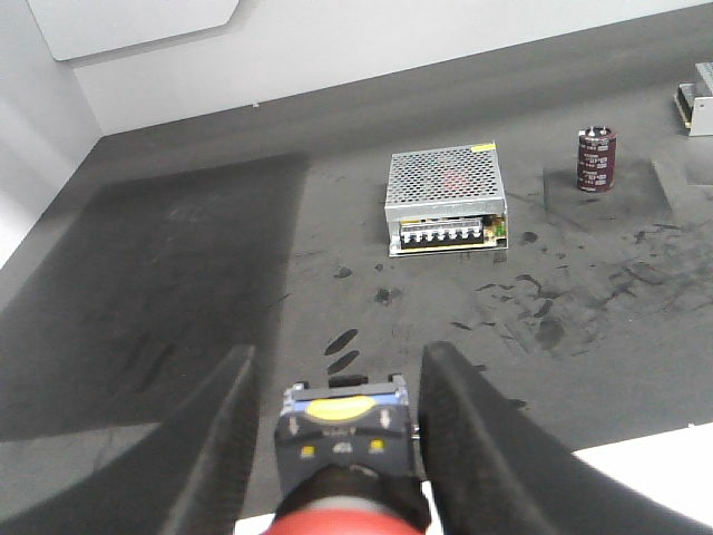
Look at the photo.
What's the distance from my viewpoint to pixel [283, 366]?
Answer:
~0.387 metres
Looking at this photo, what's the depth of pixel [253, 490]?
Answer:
~0.311 metres
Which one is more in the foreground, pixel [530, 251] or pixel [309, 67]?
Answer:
pixel [530, 251]
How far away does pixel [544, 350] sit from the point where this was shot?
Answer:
~0.353 metres
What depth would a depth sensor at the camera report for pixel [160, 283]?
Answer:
~0.508 metres
